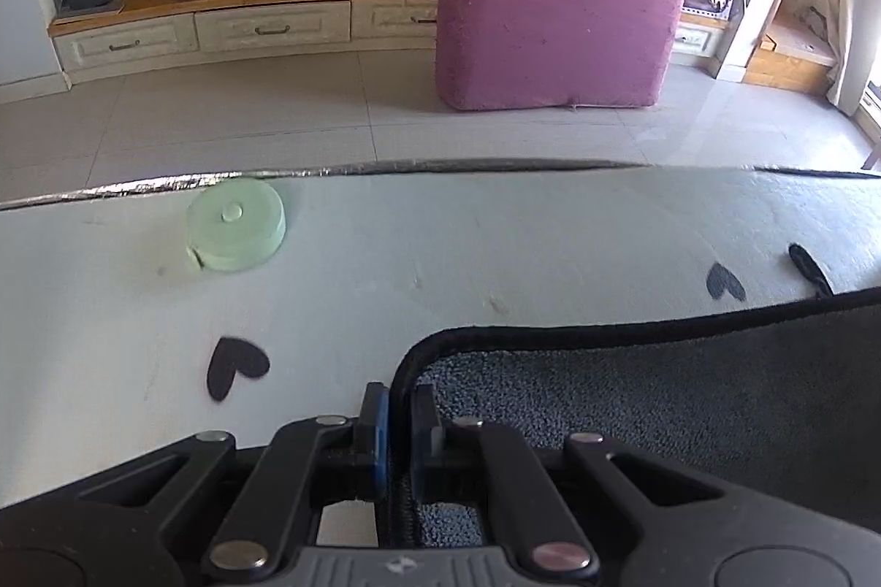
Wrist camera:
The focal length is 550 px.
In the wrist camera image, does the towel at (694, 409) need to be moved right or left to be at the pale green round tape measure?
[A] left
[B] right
A
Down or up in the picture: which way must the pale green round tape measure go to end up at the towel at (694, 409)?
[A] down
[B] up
A
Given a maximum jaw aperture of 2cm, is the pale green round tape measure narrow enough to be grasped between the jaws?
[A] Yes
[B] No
B
